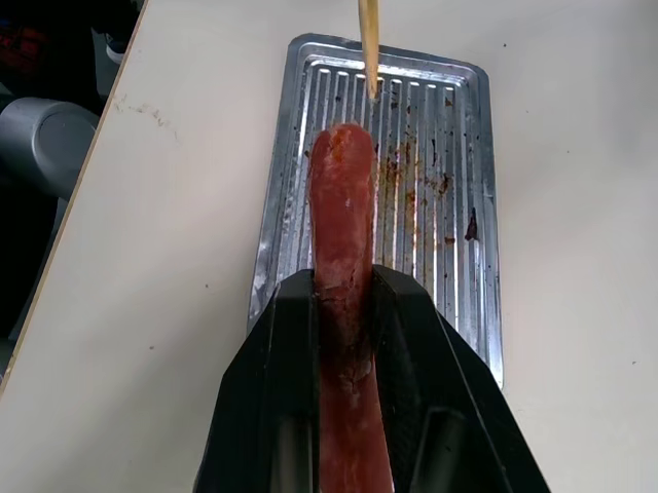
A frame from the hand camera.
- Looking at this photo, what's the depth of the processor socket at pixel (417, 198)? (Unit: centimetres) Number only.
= Processor socket not visible
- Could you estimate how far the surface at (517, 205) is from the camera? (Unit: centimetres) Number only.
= 25.7
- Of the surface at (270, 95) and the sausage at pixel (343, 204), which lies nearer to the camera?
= sausage at pixel (343, 204)
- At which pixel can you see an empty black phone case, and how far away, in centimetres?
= Not in the image
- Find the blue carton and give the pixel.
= Blue carton not visible
